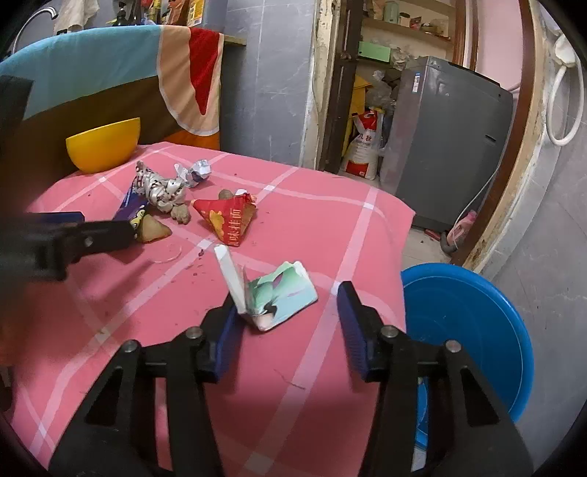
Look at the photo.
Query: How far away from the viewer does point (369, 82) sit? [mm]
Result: Somewhere near 1179 mm.
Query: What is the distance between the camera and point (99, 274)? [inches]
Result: Somewhere near 4.7 in.
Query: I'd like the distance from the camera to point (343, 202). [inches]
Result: The camera is 8.2 in from point (343, 202).
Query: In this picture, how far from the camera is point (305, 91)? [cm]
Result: Somewhere near 53.9 cm.
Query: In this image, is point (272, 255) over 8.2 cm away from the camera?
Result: yes
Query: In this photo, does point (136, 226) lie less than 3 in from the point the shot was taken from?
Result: no
